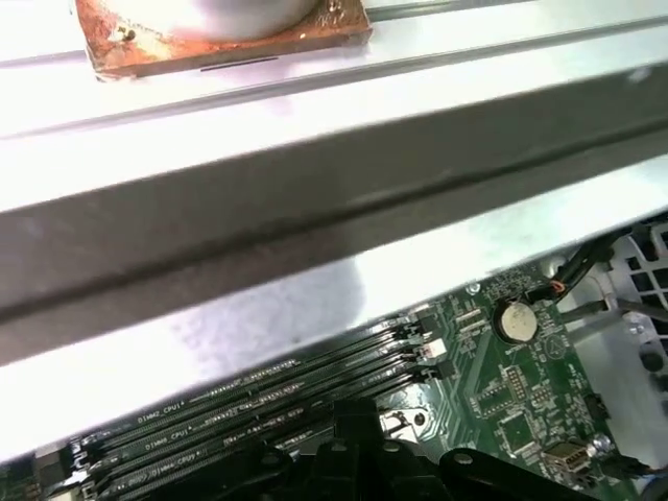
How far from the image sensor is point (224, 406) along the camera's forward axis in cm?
16.9

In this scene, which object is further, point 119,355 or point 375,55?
point 375,55

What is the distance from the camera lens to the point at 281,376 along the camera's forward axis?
0.579 feet

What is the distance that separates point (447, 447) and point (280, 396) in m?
0.08

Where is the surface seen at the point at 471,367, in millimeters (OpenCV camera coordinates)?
(67, 55, 200)

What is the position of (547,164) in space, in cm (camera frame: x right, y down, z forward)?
(2.5, -1.0, 4.7)

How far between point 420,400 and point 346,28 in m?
0.21

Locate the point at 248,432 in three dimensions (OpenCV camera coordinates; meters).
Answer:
(-0.034, 0.073, 0.169)

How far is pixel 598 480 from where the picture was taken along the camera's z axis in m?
0.20

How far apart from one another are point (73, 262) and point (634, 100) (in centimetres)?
6.4

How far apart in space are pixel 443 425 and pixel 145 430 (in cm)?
12.8

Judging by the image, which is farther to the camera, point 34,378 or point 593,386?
point 593,386

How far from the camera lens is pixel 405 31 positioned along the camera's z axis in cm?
26.1

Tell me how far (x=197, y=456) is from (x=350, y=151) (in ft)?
0.53

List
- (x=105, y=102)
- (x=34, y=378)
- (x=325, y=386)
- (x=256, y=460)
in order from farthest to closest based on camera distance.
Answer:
(x=105, y=102) > (x=325, y=386) > (x=256, y=460) > (x=34, y=378)

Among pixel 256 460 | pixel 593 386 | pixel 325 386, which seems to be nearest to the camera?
pixel 256 460

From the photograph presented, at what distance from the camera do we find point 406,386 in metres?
0.19

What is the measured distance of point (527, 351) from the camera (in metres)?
0.21

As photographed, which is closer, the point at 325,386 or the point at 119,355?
the point at 119,355

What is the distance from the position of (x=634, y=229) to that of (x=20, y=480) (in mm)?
312

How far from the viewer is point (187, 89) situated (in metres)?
0.22

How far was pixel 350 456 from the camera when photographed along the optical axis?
101 millimetres

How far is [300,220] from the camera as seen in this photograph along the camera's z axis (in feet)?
0.12
